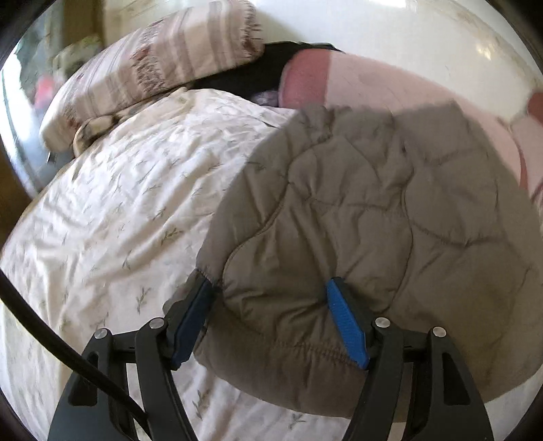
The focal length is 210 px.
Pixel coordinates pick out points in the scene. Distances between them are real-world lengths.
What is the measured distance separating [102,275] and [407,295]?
25.6cm

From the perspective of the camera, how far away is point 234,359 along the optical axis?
98 mm

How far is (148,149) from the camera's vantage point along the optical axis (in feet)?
1.06

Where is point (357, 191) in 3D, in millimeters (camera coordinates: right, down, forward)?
(68, -28, 150)

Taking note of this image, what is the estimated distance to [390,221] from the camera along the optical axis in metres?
0.13

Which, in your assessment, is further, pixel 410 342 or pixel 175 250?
pixel 175 250

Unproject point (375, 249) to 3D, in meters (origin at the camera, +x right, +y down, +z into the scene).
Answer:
(0.068, 0.015, 0.122)

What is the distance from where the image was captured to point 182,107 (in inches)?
15.72

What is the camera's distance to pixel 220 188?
0.25 m

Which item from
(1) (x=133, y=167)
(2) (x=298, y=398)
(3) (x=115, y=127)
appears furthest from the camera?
(3) (x=115, y=127)

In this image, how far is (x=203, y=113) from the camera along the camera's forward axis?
0.39 meters

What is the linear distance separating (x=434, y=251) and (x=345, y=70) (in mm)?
409

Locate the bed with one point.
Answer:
(101,221)

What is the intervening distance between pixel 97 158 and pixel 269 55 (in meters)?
0.48

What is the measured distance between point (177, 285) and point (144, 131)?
384mm

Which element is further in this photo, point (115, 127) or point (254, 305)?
point (115, 127)

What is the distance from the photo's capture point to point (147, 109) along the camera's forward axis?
370 millimetres

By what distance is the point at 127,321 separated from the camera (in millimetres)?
134
